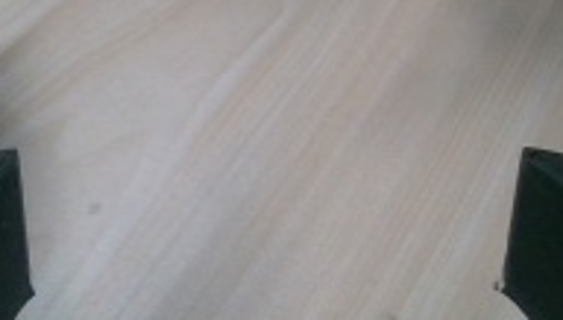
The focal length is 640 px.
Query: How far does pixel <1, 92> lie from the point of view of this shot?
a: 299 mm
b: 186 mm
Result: b
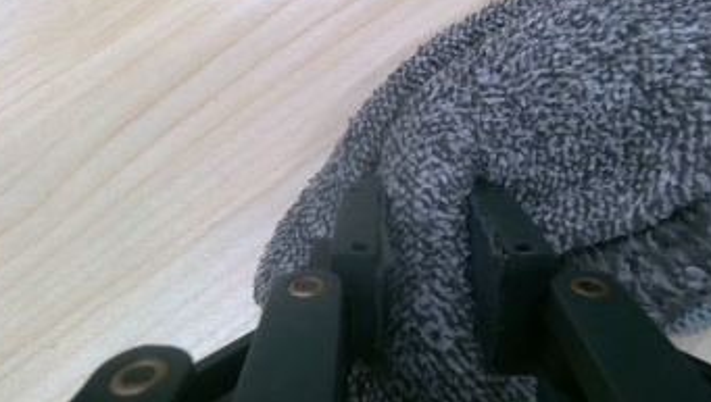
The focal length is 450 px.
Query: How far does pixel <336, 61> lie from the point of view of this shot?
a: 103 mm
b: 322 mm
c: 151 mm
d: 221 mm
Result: c
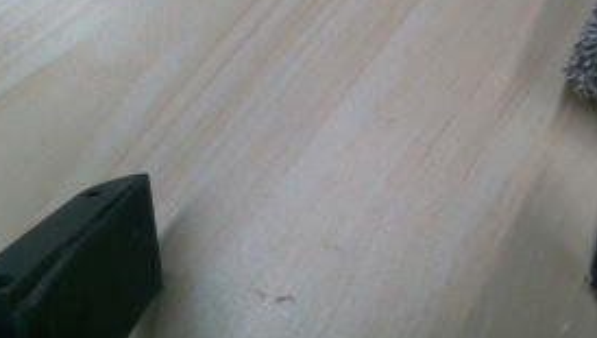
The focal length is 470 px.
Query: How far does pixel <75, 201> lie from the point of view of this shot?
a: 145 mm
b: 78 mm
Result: b
